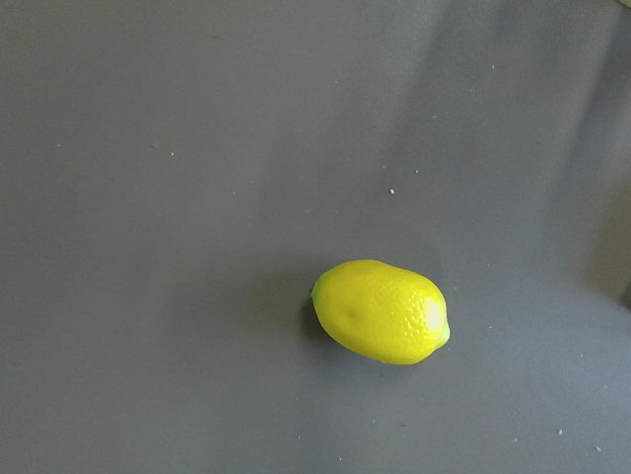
The distance from the camera to pixel x=61, y=181 is 34.5 cm.
Relative to the camera, pixel x=243, y=406 sits at a depth of 33.1 cm.
Measured point to point, pixel x=243, y=406 and pixel x=489, y=191 are 23.9 cm apart.
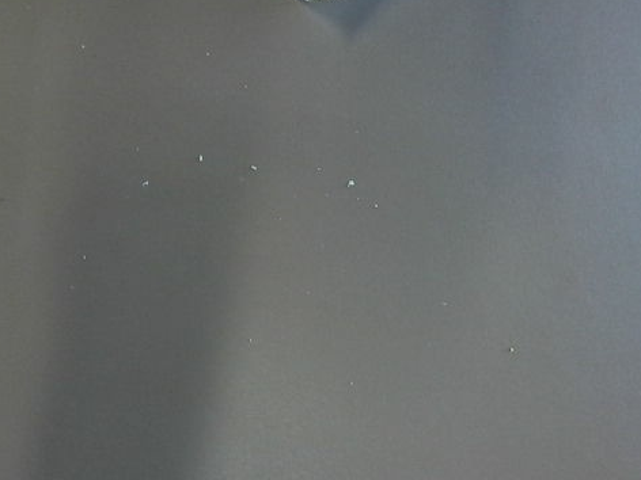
The distance from the camera to pixel x=355, y=311 is 33.6 cm.
Relative to the camera, pixel x=175, y=95 sits at a depth of 33.1 cm.
Measured point to point, pixel x=355, y=311 and pixel x=356, y=23 are 15.3 cm apart.
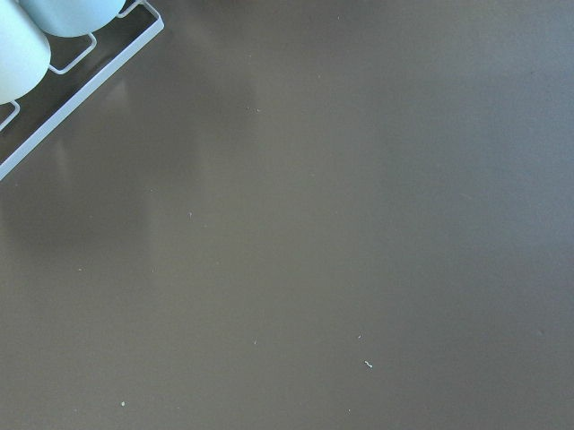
The distance from the camera to pixel x=436, y=184 is 37.7 cm.
Relative to the camera, pixel x=379, y=318 sits at a depth of 36.1 cm.
Measured point to point, pixel x=509, y=390 and pixel x=518, y=280 are 9.5 cm apart.
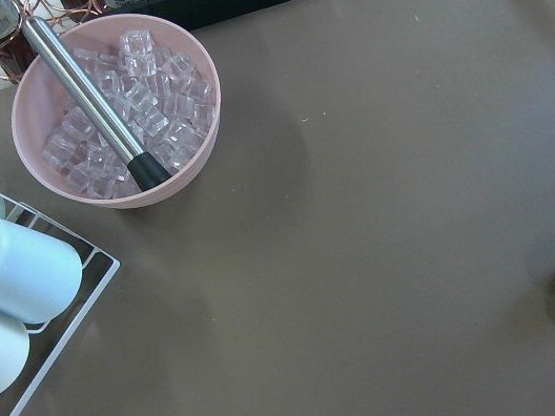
The distance from the camera to pixel x=196, y=123 is 48.5 cm.
Relative to the camera, pixel x=439, y=157 sits at a depth of 52.3 cm.
Measured point to point, pixel x=439, y=157 and pixel x=72, y=408 are 44.9 cm apart.
